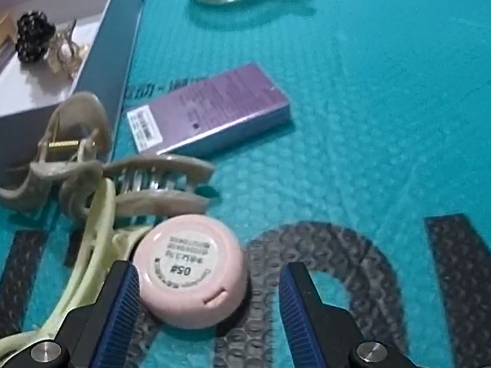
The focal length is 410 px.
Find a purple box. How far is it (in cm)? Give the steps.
Pixel: (222, 111)
Endpoints: (135, 146), (277, 87)
Size in pixels = √((277 - 135)² + (146 - 87)²) = 154 px
Physical size ≈ 9.0 cm
Depth = focal length × physical size / size in pixels = 410 × 9.0 / 154 = 24.0 cm
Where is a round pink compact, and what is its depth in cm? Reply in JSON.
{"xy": [192, 274], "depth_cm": 16.5}
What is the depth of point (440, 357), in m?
0.137
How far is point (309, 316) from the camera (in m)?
0.092
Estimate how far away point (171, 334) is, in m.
0.169
